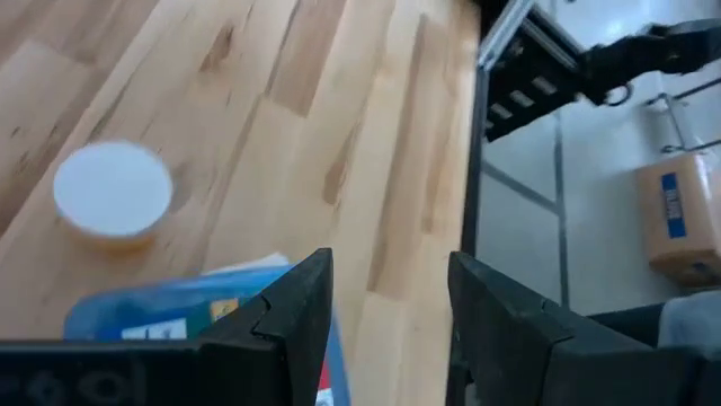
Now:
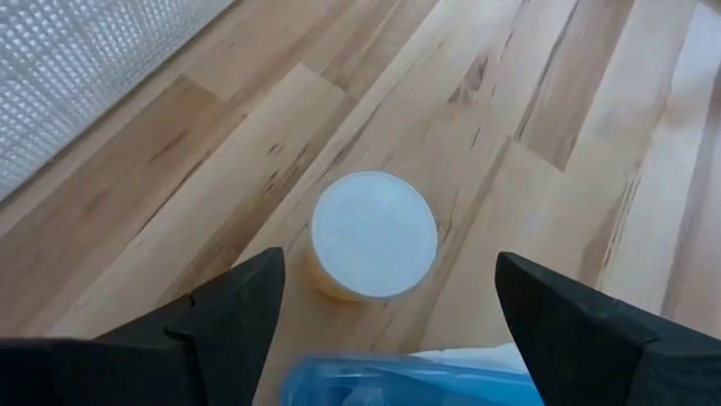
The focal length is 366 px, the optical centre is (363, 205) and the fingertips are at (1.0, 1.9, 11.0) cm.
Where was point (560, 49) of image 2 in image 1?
[297, 16]
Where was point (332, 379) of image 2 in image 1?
[122, 304]
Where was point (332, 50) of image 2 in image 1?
[67, 24]
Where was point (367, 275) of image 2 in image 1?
[114, 216]
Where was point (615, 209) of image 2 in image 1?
[347, 145]
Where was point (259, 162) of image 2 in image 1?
[3, 145]
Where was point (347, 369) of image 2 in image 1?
[134, 295]
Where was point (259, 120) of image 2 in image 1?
out of view
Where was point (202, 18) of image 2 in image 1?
out of view
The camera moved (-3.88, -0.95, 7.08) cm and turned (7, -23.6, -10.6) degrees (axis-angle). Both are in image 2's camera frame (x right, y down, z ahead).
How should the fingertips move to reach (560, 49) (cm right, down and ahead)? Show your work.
Match in image 1: (297, 16)
Lens distortion: small
Corrected for the turn = (297, 16) rotated by (-7, 23.6, 10.6) degrees = (480, 71)
Shift in x = 480 − 560 = -80 px
Pixels from centre = 480 − 363 = 117 px
Depth = (focal length × move right − pixels from centre × move ahead) ÷ shift = (366 × (-3.88) − 117 × 7.08) ÷ (-80) = (-1420.08 − 828.36) ÷ (-80) = -2248.44 ÷ (-80) = 28.1 cm
Right of the camera ≈ 15.3 cm
Down from the camera ≈ -12.2 cm
Offset = (right, down, depth) − fingertips = (15.3, -12.2, 28.1) − (1.0, 1.9, 11.0) = (14.3, -14.1, 17.1) cm
Between the fingers? no
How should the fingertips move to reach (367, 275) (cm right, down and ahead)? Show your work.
Match in image 1: (114, 216)
Lens distortion: small
Corrected for the turn = (114, 216) rotated by (-7, 23.6, 10.6) degrees = (291, 230)
Shift in x = 291 − 367 = -76 px
Pixels from centre = 291 − 363 = -72 px
Depth = (focal length × move right − pixels from centre × move ahead) ÷ shift = (366 × (-3.88) − (-72) × 7.08) ÷ (-76) = (-1420.08 − (-509.76)) ÷ (-76) = -910.32 ÷ (-76) = 12.0 cm
Right of the camera = (x − centre x) × depth ÷ focal length = (367 − 363) × 12.0 ÷ 366 = 0.1 cm
Down from the camera = (y − centre y) × depth ÷ focal length = (275 − 205) × 12.0 ÷ 366 = 2.3 cm
Offset = (right, down, depth) − fingertips = (0.1, 2.3, 12.0) − (1.0, 1.9, 11.0) = (-0.9, 0.4, 1.0) cm
Between the fingers? maybe
